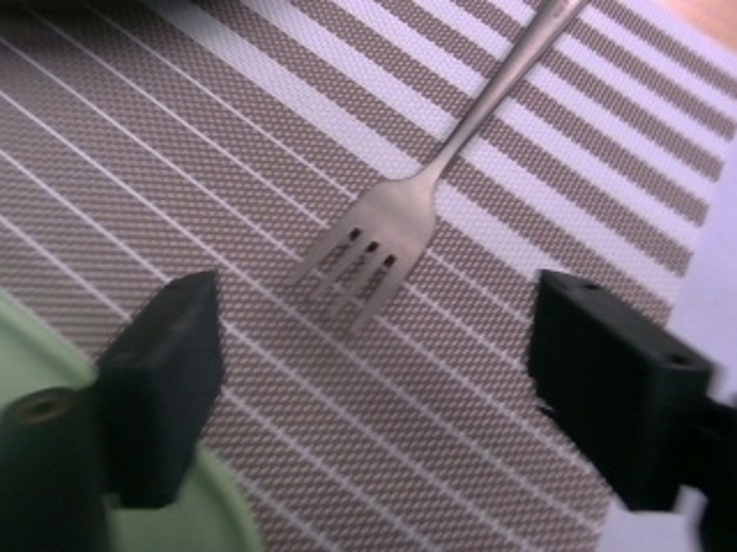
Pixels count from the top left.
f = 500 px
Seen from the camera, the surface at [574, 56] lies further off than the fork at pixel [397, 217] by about 4.6 cm.
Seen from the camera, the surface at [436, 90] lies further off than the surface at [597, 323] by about 8.0 cm.
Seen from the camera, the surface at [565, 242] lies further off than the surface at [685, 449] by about 8.4 cm.
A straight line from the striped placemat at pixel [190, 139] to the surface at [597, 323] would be 10.6 cm long.
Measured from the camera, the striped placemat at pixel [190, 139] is 12.9 cm away.
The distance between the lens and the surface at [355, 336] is 12.5 cm.
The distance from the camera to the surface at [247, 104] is 13.8 cm.
